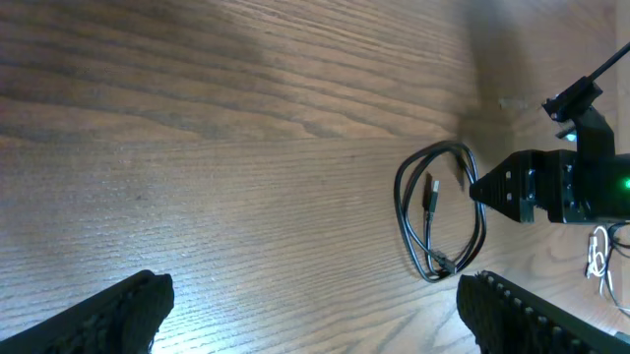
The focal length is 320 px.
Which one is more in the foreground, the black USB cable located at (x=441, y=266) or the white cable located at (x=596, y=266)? black USB cable
